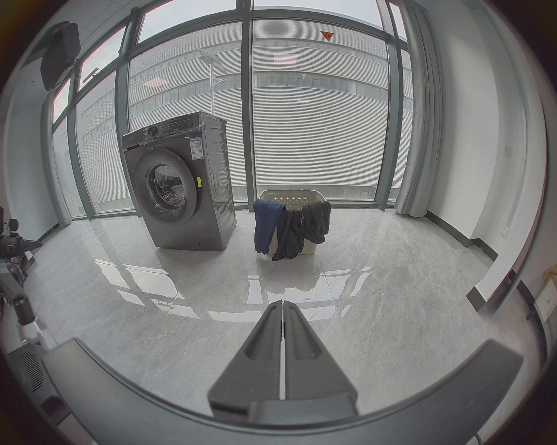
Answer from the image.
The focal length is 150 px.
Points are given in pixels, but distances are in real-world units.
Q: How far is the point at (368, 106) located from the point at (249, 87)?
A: Roughly 1192 mm.
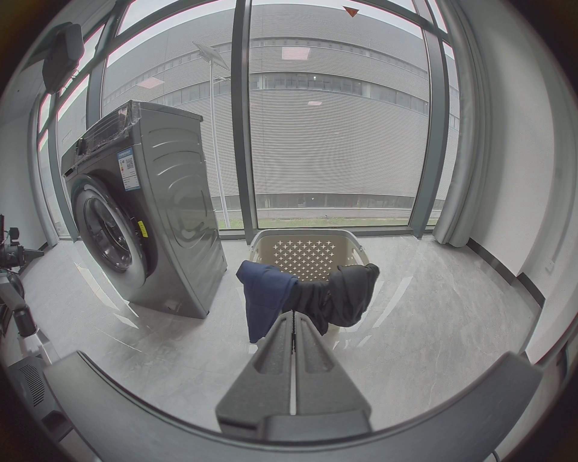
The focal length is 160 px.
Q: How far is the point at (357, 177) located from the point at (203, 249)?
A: Roughly 1129 mm.
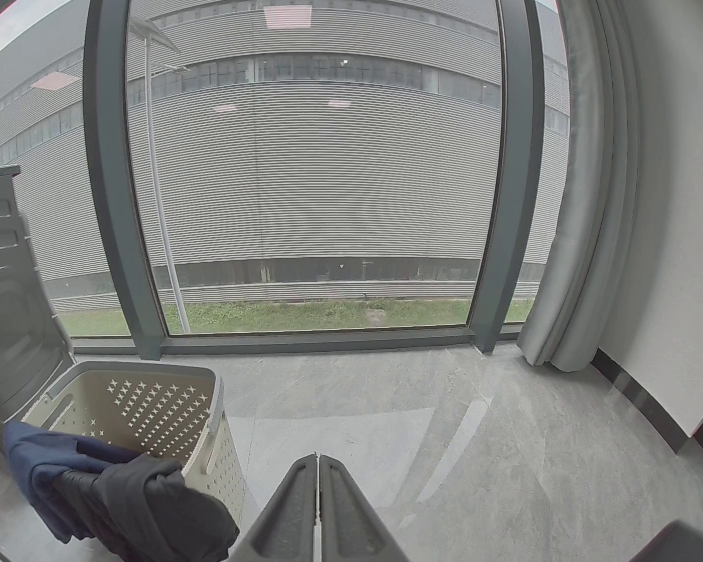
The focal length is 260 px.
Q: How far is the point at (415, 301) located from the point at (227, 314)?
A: Roughly 823 mm.
